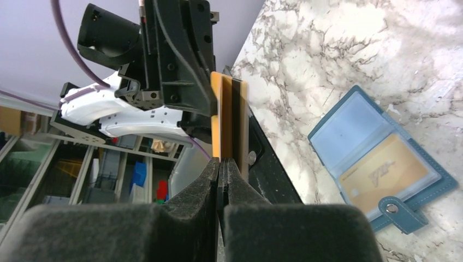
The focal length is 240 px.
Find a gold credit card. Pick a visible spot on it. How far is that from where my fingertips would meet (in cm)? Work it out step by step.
Where the fingertips would meet: pixel (222, 161), depth ≈ 14.9 cm
Gold credit card: pixel (388, 170), depth ≈ 24.7 cm
Ahead = object depth - fingertip depth = 24.7 - 14.9 = 9.8 cm
Right of the fingertips ≈ 17.1 cm
Down from the fingertips ≈ 2.2 cm
Total distance = √(ahead² + right² + down²) = √(9.8² + 17.1² + 2.2²) = 19.8 cm
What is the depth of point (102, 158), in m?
2.396
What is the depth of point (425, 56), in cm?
24.9
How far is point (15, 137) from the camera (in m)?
2.229
